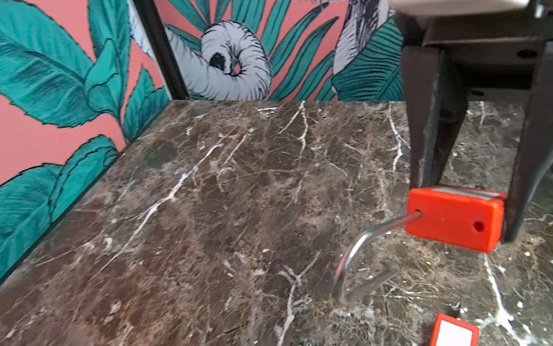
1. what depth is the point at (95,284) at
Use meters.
Approx. 0.434 m.
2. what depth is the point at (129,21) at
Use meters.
Approx. 0.725 m.
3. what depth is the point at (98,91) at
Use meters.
Approx. 0.662 m.
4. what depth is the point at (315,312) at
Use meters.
Approx. 0.340 m.
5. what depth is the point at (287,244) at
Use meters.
Approx. 0.417 m.
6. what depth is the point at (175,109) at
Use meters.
Approx. 0.750 m.
